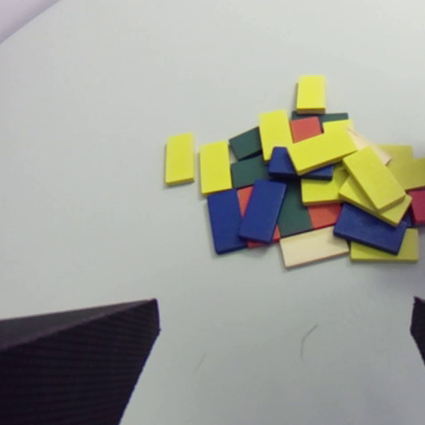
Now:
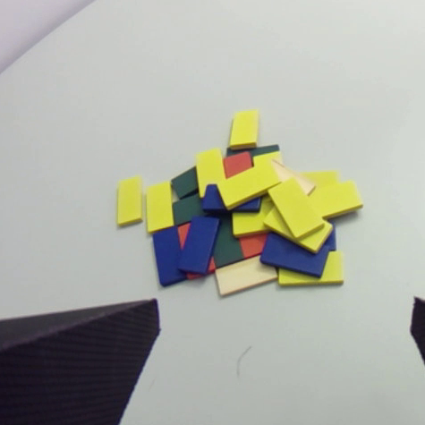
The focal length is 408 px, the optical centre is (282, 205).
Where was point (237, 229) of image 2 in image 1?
[307, 197]
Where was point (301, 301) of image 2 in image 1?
[373, 279]
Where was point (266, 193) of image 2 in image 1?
[340, 161]
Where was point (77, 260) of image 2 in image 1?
[114, 220]
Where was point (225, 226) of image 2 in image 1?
[293, 193]
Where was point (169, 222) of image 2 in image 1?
[227, 184]
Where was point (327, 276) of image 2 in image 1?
[403, 253]
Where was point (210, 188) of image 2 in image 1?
[278, 150]
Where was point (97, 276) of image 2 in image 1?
[138, 238]
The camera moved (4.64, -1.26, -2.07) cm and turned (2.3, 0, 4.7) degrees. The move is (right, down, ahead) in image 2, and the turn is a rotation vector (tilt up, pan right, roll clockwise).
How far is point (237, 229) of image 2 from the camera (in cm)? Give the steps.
Match in image 1: (307, 197)
Lens distortion: small
With the camera's turn undone = (307, 197) rotated by (-2.3, 0, -4.7) degrees = (307, 211)
Disparity in x = 307 - 237 = 70 px
Pixels from centre = 307 - 282 = 25 px
Depth = (focal length * move right - pixels from centre * move ahead) / disparity = (408 * 4.64 - 25 * (-2.07)) / 70 = (1893.12 - (-51.75)) / 70 = 1944.87 / 70 = 27.8 cm
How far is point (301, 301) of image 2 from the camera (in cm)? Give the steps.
Match in image 1: (373, 279)
Lens distortion: small
With the camera's turn undone = (373, 279) rotated by (-2.3, 0, -4.7) degrees = (380, 288)
Disparity in x = 380 - 301 = 79 px
Pixels from centre = 380 - 282 = 98 px
Depth = (focal length * move right - pixels from centre * move ahead) / disparity = (408 * 4.64 - 98 * (-2.07)) / 79 = (1893.12 - (-202.86)) / 79 = 2095.98 / 79 = 26.5 cm
